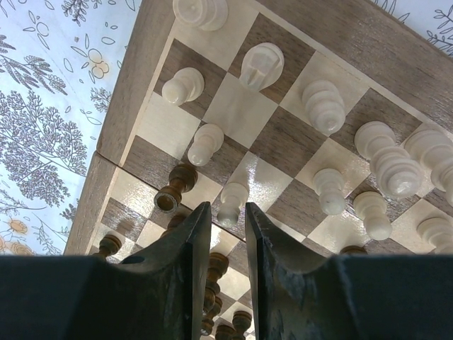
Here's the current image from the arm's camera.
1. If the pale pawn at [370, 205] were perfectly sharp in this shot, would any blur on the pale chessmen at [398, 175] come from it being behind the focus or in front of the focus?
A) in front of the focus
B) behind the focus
A)
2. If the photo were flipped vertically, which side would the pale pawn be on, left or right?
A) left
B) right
B)
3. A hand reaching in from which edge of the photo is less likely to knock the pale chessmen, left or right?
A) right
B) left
B)
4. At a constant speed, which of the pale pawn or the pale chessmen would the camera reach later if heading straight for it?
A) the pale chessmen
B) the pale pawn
B)
